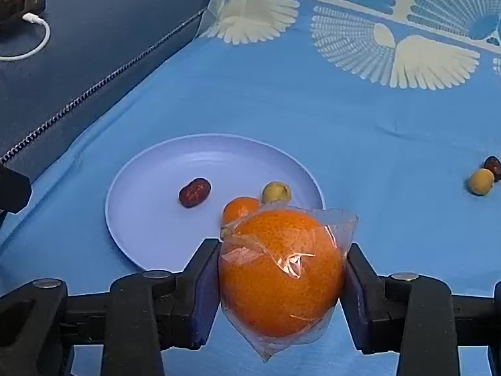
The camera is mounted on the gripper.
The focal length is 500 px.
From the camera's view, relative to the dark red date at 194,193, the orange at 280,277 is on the right.
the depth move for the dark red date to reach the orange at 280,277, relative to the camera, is closer
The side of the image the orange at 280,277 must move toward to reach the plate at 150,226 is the left.
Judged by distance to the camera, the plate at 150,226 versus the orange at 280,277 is farther.
